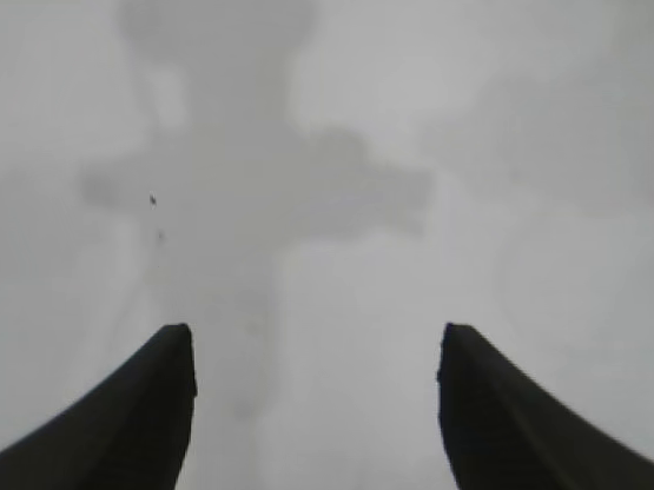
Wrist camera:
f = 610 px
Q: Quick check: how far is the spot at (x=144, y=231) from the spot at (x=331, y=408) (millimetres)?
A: 140 millimetres
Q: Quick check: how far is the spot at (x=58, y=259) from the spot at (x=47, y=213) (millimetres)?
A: 25 millimetres
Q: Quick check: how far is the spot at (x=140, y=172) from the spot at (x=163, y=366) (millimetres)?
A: 221 millimetres
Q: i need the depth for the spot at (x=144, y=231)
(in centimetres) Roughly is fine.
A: 31 centimetres
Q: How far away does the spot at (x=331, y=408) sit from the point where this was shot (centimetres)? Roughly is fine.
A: 34 centimetres
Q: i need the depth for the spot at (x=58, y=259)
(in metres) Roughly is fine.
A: 0.32 metres
